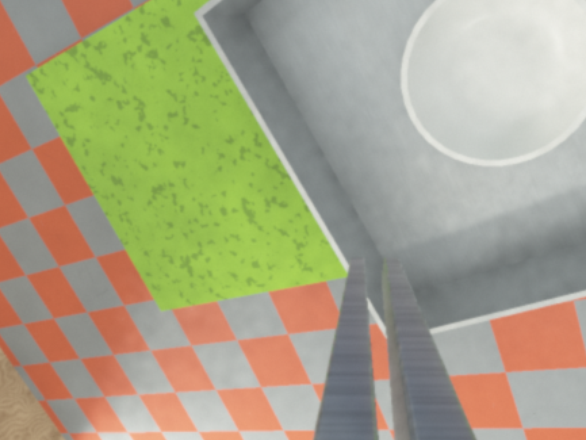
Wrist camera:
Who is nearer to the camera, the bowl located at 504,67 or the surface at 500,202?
the bowl located at 504,67
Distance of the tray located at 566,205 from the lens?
22.9 centimeters
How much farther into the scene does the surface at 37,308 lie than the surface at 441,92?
24.8 centimeters
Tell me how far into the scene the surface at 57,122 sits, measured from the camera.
34.9 centimeters
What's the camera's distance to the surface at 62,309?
45.7 centimeters
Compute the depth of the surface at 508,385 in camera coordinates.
30.0 centimeters
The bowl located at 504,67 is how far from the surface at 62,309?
44.2 centimeters
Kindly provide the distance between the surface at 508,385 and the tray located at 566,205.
14.1 centimeters
